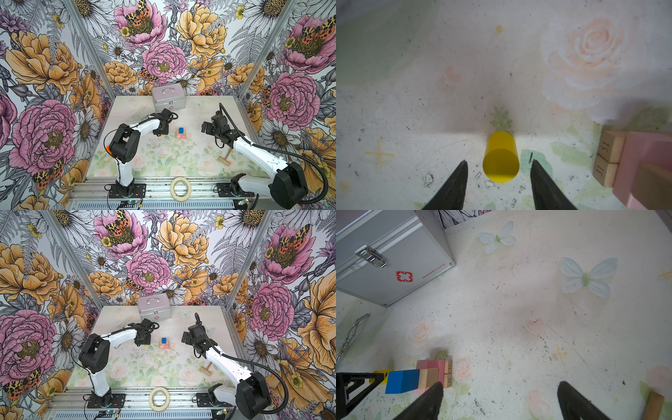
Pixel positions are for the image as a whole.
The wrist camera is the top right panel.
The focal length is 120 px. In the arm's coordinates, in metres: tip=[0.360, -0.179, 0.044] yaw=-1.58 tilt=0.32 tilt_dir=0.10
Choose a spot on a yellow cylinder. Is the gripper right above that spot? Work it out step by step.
Yellow cylinder: pixel (500, 158)
Going straight down, the gripper lands at: (498, 168)
Offset right in the image ≈ 0.002 m
Offset up in the image ≈ 0.009 m
Image right, in the arm's axes = (cos(yaw), sin(yaw)) = (cos(-1.58), sin(-1.58)) = (-0.009, -1.000)
Image up, in the arm's axes = (-sin(yaw), cos(yaw)) = (1.000, -0.009)
Move = offset right · image right + offset up · image up = 0.002 · (-0.009, -1.000) + 0.009 · (1.000, -0.009) = (0.009, -0.002) m
Goal = tip + move = (0.360, -0.179) + (0.009, -0.002) = (0.369, -0.181) m
Distance to move = √(0.009² + (-0.002)²) = 0.009 m
Lined up (within 0.02 m)? 0.009 < 0.02, so yes
